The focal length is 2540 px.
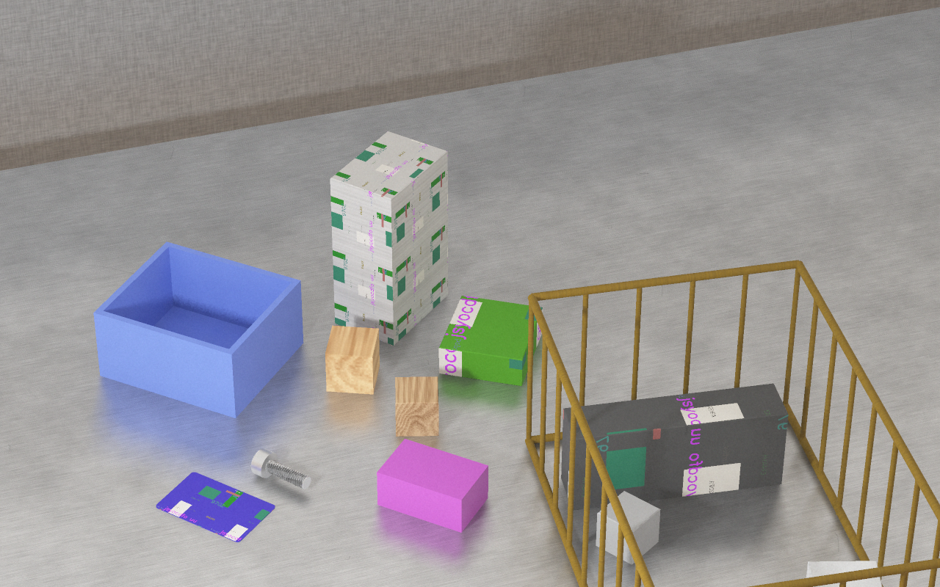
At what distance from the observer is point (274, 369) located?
7.395 ft

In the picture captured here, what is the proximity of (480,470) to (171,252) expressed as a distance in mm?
392

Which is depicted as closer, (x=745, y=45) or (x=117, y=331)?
(x=117, y=331)

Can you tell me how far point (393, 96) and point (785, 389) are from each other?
2.406ft

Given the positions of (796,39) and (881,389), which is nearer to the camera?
(881,389)

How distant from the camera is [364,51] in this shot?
2.73 metres

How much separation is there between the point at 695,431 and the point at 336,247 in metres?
0.39

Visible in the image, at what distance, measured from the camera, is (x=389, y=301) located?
2266mm

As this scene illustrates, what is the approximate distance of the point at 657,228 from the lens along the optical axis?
8.032ft

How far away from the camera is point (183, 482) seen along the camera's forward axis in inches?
84.08

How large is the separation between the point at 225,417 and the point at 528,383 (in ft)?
0.90

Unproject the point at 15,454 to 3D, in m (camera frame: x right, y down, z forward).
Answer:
(-0.388, 0.137, 2.166)

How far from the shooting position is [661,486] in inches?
83.14

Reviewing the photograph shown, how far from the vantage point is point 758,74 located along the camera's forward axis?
8.808 ft

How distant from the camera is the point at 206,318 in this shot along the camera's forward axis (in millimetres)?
2321

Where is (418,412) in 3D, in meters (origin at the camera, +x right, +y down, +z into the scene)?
(-0.044, 0.101, 2.172)

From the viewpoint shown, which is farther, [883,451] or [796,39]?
[796,39]

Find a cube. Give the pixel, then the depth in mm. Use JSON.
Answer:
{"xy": [352, 359], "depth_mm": 2215}
